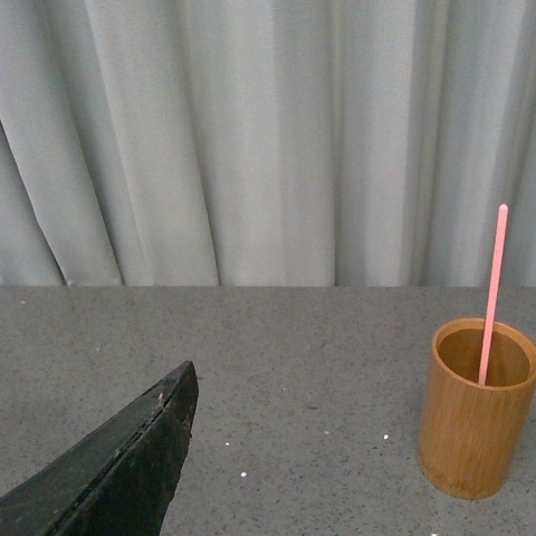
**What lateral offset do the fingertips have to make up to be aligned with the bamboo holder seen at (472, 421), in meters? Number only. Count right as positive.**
0.092

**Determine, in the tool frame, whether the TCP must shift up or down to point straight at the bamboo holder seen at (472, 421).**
down

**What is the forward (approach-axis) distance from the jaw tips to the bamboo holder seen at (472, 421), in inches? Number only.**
5.9

